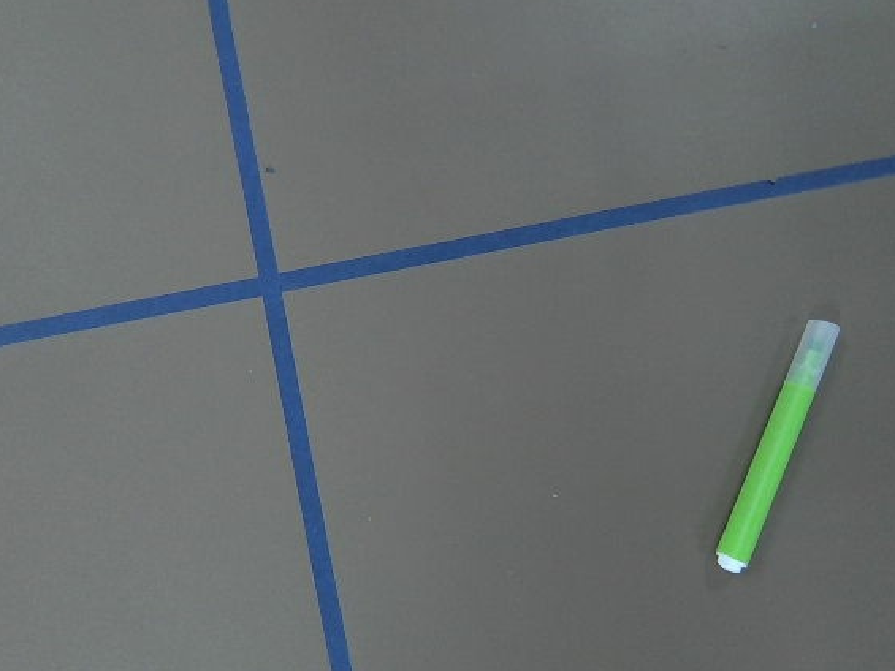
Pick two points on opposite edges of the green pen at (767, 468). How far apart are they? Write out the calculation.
Physical size ~ 13.5 cm
Opposite edges: (727, 570), (827, 322)
Size in pixels = sqrt((827 - 727)**2 + (570 - 322)**2) = 267 px
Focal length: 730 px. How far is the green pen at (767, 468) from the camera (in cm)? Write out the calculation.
Distance = focal length * physical size / size in pixels = 730 * 13.5 / 267 = 36.9 cm
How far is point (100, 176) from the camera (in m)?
0.38
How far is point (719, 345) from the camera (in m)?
0.38
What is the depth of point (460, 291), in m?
0.38
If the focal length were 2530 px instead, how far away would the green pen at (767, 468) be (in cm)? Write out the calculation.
Distance = focal length * physical size / size in pixels = 2530 * 13.5 / 267 = 127.9 cm
